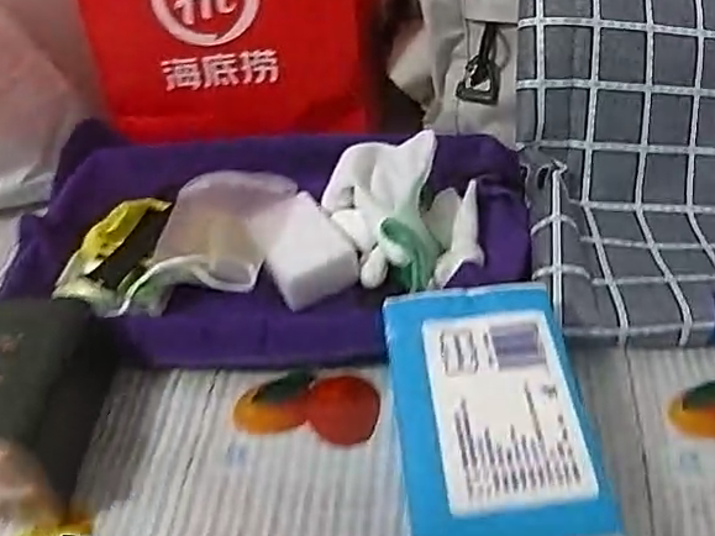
Between the white sponge block @ x=305, y=252 and the grey checked cloth @ x=689, y=68, the tinier object in reality is the white sponge block.
The horizontal direction the grey checked cloth @ x=689, y=68 must move in the image to reach the white sponge block @ x=305, y=252 is left.
The way the white sponge block @ x=305, y=252 must go, vertically in the frame, to land at the grey checked cloth @ x=689, y=68 is up.
